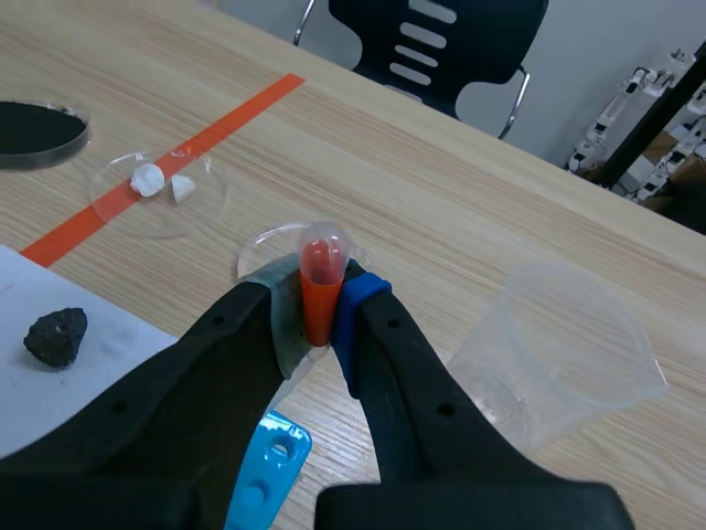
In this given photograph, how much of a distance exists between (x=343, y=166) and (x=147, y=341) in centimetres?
21.9

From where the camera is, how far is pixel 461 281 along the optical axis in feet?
1.077

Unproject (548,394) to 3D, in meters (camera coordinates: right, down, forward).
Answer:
(0.079, 0.055, 0.179)

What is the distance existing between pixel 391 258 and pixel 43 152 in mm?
255

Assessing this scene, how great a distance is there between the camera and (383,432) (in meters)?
0.081

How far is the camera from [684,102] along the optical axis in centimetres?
134.5

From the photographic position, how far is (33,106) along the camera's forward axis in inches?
12.81

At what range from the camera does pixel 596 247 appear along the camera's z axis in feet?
1.313

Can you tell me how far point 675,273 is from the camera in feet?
1.335

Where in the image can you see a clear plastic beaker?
(563,343)

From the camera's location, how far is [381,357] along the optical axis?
3.19 inches

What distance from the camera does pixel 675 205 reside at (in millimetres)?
1739

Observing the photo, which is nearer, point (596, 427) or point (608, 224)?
point (596, 427)

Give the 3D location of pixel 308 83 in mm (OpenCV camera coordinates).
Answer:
(-55, -191, 458)

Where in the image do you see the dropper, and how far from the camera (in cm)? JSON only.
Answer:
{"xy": [321, 266], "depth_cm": 9.4}

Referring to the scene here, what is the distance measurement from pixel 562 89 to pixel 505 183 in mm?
1343

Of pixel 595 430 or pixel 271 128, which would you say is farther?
pixel 271 128

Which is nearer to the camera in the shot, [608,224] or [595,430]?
[595,430]

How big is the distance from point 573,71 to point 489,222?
139.4cm
